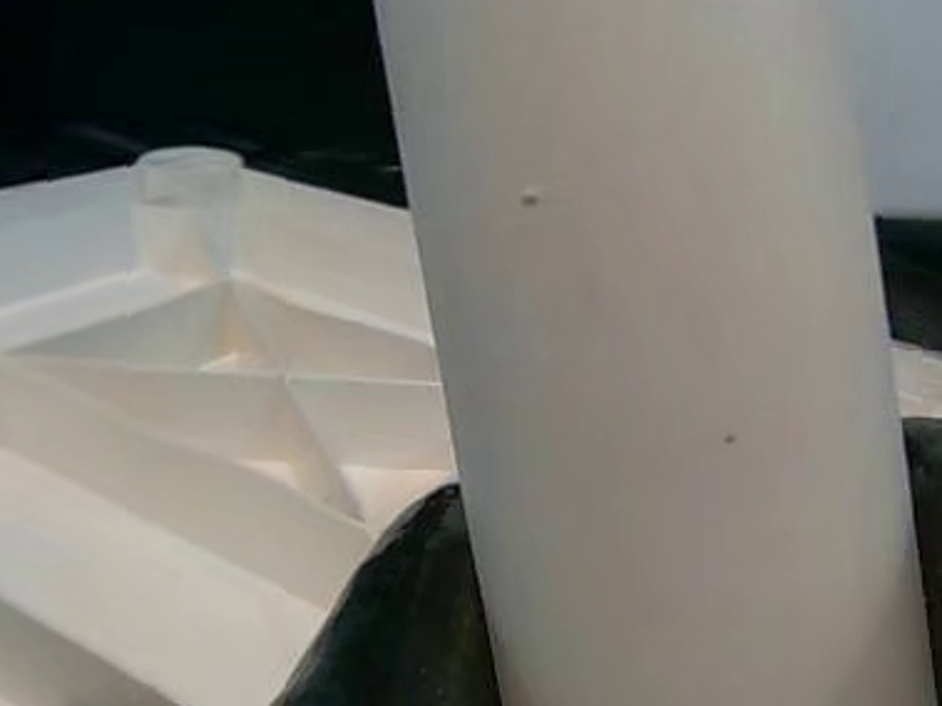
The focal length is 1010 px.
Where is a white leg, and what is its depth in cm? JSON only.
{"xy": [630, 130], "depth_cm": 6.4}
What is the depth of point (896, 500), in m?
0.073
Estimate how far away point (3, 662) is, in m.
0.222
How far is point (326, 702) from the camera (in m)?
0.063
